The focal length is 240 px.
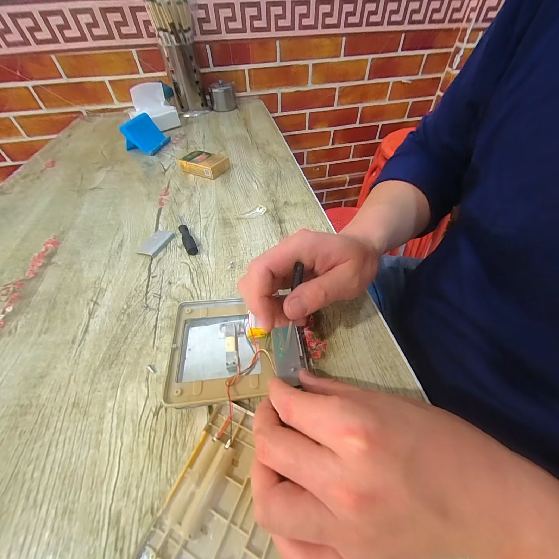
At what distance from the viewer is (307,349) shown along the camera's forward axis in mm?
240

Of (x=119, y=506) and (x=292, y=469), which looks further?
(x=119, y=506)

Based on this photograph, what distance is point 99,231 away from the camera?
0.38 metres

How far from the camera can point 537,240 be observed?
0.19 meters

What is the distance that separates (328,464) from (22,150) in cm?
129.9

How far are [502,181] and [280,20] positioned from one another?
89.9 cm

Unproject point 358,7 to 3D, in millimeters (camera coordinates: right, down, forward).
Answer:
(244, -843, 753)

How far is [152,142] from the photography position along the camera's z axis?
0.57 meters

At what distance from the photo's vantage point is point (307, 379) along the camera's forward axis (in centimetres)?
19.6

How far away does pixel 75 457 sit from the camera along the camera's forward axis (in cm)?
18.9

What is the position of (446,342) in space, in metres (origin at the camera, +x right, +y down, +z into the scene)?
(0.188, 0.071, 0.274)

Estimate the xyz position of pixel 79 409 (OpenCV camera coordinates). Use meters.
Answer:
(-0.174, 0.114, 0.212)

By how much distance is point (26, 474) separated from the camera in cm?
18.3

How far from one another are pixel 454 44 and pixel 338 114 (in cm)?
43.8

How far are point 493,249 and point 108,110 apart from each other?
108.8 centimetres

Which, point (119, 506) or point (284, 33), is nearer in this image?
point (119, 506)

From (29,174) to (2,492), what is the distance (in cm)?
60.2

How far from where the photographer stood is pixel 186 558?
150mm

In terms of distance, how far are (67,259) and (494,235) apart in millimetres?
502

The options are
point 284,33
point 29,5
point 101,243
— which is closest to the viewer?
point 101,243

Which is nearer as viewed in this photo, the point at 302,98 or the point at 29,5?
the point at 29,5

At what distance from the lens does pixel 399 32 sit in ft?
2.71

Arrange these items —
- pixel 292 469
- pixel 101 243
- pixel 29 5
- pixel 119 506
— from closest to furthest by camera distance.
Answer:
pixel 292 469
pixel 119 506
pixel 101 243
pixel 29 5
